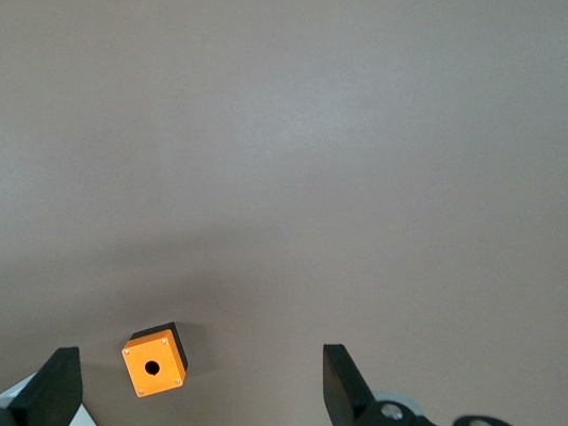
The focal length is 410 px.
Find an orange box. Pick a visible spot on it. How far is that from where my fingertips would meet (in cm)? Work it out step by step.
Where the fingertips would meet: at (202, 353), depth ~ 16.4 cm
Orange box: at (155, 356), depth ~ 61.1 cm
Forward = object depth - fingertip depth = 61.1 - 16.4 = 44.7 cm
Right of the fingertips ~ -10.0 cm
Down from the fingertips ~ 16.8 cm
Straight-line distance = sqrt(forward**2 + right**2 + down**2) = sqrt(44.7**2 + (-10.0)**2 + 16.8**2) = 48.8 cm
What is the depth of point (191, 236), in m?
0.65
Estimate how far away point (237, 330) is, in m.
0.66
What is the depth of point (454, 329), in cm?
64.3
